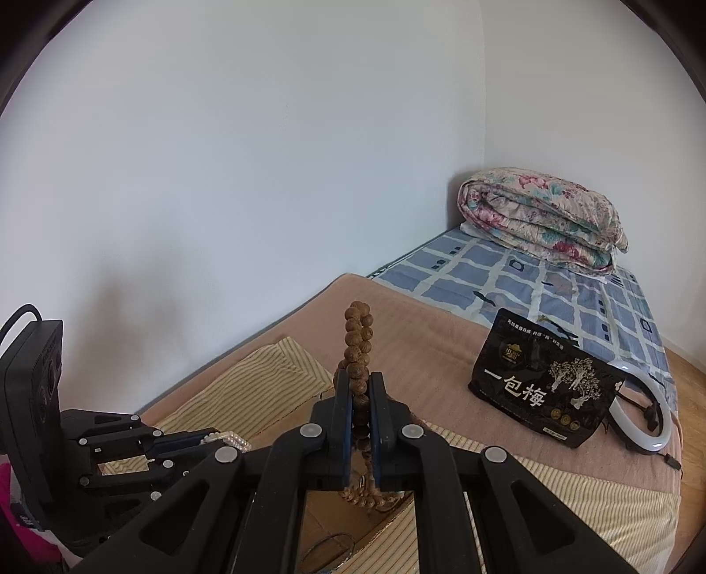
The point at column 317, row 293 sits 25.6 inches from the camera.
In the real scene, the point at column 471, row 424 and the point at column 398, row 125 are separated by 28.8 inches, point to point.
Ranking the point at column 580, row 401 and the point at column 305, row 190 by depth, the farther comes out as the point at column 305, row 190.
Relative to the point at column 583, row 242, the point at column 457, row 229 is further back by 14.7 inches.
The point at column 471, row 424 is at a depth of 14.0 inches.
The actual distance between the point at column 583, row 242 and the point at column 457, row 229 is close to 22.3 inches.
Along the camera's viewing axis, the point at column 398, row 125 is 24.6 inches out.
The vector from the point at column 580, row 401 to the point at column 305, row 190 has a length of 23.8 inches.
